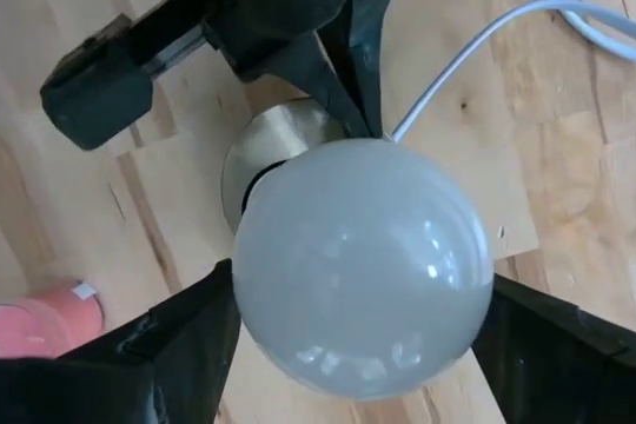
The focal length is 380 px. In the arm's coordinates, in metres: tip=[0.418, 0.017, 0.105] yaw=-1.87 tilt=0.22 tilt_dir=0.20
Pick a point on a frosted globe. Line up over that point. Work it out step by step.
Frosted globe: at (363, 266)
Going straight down, the gripper lands at: (352, 279)
Error right in the picture ≈ 0.002 m
Error up in the picture ≈ 0.013 m
Picture right, in the arm's axes = (cos(yaw), sin(yaw)) = (cos(-1.87), sin(-1.87)) = (-0.295, -0.956)
Picture up, in the arm's axes = (-sin(yaw), cos(yaw)) = (0.956, -0.295)
Move = error right × picture right + error up × picture up = 0.002 × (-0.295, -0.956) + 0.013 × (0.956, -0.295) = (0.012, -0.006) m
New position = tip + move = (0.418, 0.017) + (0.012, -0.006) = (0.430, 0.011) m
Length of the move = √(0.012² + (-0.006)²) = 0.013 m
Lined up already (within 0.02 m)? 0.013 < 0.02, so yes
